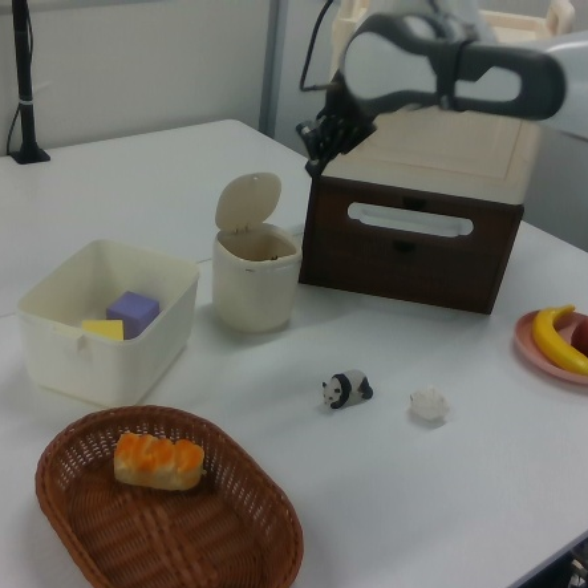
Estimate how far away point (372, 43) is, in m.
0.820
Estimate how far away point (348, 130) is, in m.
1.082
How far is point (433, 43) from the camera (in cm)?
77.9
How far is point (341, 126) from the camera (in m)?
1.060
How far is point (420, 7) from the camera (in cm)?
88.6
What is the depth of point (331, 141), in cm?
107.8
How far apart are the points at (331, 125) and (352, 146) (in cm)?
8.1
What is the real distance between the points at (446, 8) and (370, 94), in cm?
13.5
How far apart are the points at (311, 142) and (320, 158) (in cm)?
5.1
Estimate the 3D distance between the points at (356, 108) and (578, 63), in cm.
35.3
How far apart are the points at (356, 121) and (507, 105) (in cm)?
31.5
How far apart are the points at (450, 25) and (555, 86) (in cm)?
19.0
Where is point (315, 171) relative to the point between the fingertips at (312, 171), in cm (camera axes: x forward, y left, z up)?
-1.8, -0.2, -0.3
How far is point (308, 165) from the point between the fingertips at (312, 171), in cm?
2.0
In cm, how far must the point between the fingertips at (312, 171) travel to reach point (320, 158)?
4.8
